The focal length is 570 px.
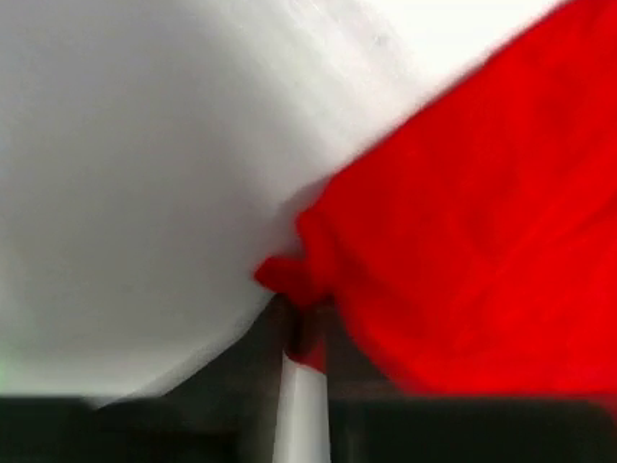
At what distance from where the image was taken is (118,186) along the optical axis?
122 mm

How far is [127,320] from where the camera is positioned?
0.148 m

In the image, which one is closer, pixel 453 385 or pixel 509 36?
pixel 509 36

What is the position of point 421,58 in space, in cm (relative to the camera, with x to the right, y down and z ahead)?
(2.2, -3.4, 11.1)

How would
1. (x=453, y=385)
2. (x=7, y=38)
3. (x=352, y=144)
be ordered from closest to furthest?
(x=7, y=38)
(x=352, y=144)
(x=453, y=385)

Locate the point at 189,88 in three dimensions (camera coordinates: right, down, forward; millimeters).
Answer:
(-23, -27, 110)

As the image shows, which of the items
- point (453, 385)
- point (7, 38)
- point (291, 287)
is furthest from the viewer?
point (453, 385)

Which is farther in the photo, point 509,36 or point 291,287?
point 291,287

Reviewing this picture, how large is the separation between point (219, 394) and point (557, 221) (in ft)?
0.318

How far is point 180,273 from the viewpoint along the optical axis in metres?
0.139

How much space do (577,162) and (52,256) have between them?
0.124 metres

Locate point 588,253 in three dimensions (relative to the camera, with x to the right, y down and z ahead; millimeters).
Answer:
(73, 6, 145)

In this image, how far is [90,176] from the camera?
120 millimetres

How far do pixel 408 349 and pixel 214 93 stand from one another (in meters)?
0.093

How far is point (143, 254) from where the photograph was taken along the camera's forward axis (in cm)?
13.5

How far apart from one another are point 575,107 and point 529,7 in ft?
0.089

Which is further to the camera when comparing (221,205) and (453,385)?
(453,385)

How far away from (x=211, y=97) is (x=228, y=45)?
0.011 m

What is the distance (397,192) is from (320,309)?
0.032 m

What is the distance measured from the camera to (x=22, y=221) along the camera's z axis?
0.125 m

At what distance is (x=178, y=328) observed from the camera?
15.2cm

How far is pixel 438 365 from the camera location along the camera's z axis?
6.61 inches

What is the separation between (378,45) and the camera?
4.26 inches
